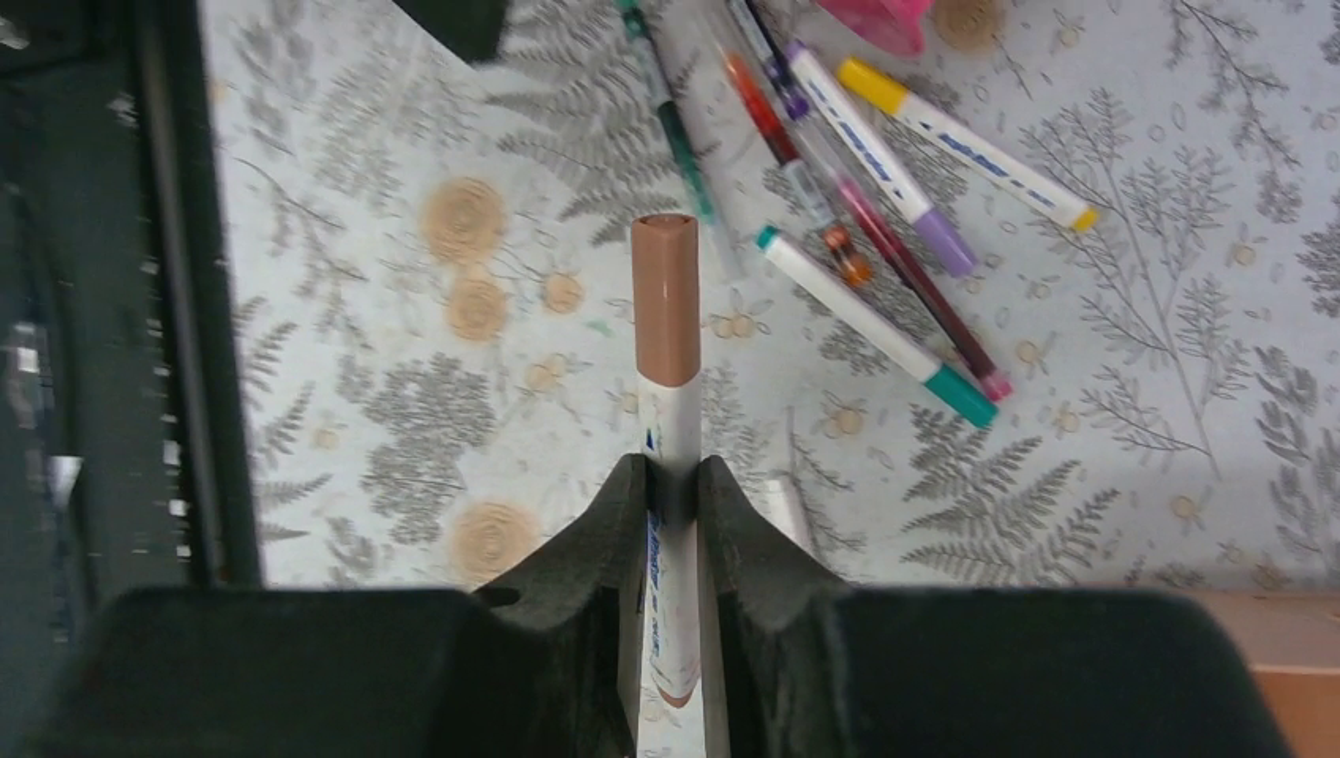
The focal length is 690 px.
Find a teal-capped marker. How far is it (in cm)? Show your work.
Location: (914, 359)
Endpoints: (758, 235), (991, 419)
Span in pixels = √((991 − 758)² + (419 − 235)²) = 297 px
True span ≈ 12.2 cm
Depth = focal length × true span ÷ span in pixels = 690 × 12.2 ÷ 297 = 28.3 cm
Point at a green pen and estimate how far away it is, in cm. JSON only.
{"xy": [727, 245], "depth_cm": 29.3}
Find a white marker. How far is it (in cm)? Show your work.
Location: (885, 169)
Endpoints: (788, 48), (969, 272)
Span in pixels = √((969 − 788)² + (272 − 48)²) = 288 px
True span ≈ 12.3 cm
Depth = focal length × true span ÷ span in pixels = 690 × 12.3 ÷ 288 = 29.5 cm
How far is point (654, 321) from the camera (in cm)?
12.4
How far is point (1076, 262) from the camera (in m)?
0.286
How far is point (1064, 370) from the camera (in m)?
0.284
